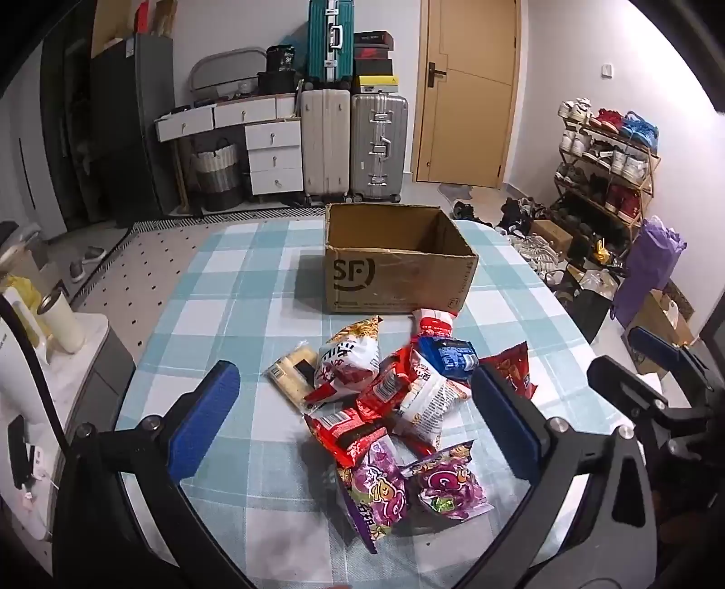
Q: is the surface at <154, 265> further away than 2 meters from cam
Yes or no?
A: No
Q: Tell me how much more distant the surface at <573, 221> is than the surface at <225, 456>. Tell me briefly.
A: Estimated 1.06 meters.
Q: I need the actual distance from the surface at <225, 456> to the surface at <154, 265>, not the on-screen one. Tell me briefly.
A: roughly 1.43 meters
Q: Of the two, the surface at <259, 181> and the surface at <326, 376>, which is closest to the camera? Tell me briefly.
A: It's the surface at <326, 376>.
